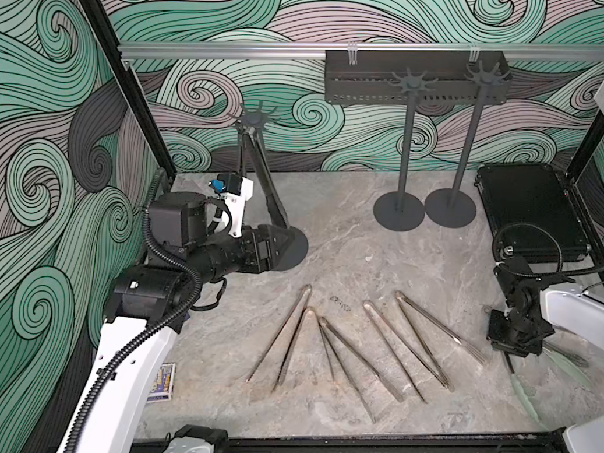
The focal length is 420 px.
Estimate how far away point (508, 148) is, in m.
1.226
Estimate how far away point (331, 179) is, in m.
1.231
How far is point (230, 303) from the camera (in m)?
0.976
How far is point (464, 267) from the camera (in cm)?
103.3
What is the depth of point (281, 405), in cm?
82.8
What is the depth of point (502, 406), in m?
0.829
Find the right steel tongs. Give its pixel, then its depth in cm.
(371, 320), 94.1 cm
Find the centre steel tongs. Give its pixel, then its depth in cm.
(342, 354), 89.7 cm
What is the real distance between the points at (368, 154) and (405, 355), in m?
0.579
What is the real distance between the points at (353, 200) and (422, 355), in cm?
46.7
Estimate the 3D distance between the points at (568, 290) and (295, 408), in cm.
54.4
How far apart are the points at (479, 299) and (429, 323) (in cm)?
13.9
